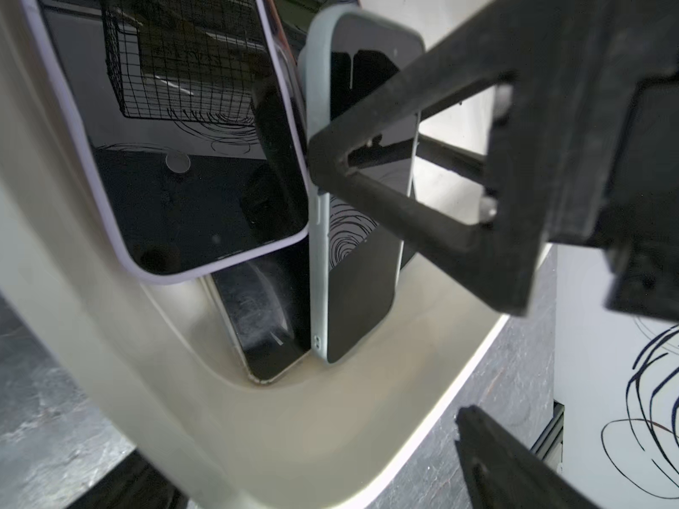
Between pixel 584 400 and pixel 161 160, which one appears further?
pixel 584 400

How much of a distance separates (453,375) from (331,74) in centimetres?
14.3

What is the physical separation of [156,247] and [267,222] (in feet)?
0.144

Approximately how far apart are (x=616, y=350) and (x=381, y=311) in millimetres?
586

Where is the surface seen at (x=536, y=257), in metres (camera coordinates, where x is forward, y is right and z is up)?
(0.066, 0.044, -0.001)

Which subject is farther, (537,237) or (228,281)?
(228,281)

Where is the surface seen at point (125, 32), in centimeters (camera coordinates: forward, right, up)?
(9.0, -7.0, 6.7)

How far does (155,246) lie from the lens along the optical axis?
96mm

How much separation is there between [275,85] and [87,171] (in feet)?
0.254

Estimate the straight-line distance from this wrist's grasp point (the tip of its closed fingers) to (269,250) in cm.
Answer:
6.7

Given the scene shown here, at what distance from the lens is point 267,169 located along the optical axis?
0.124 metres

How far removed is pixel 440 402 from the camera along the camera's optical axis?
0.449ft

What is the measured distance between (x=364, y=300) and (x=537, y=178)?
0.114 metres

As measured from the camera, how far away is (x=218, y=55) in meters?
0.109

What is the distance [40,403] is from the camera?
10.4 centimetres

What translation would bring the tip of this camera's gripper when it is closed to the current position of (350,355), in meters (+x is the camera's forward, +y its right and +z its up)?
(0.071, 0.010, -0.004)

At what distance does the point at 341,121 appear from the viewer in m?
0.102

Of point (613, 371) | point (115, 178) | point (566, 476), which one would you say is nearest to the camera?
point (115, 178)

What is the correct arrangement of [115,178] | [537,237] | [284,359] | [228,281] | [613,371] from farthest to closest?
[613,371] → [284,359] → [228,281] → [115,178] → [537,237]

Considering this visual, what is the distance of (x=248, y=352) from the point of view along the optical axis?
13.3cm

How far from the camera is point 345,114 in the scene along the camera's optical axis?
10.0 cm

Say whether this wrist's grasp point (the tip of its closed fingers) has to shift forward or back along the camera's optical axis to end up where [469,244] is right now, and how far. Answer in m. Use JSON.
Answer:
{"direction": "back", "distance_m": 0.018}

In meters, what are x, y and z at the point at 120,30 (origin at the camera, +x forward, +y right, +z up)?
(0.089, -0.071, 0.068)

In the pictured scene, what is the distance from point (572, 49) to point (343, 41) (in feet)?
0.275

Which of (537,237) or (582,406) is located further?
(582,406)

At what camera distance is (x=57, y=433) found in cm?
10.7

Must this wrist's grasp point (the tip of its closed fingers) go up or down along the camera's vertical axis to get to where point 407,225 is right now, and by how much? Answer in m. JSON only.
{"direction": "up", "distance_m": 0.060}
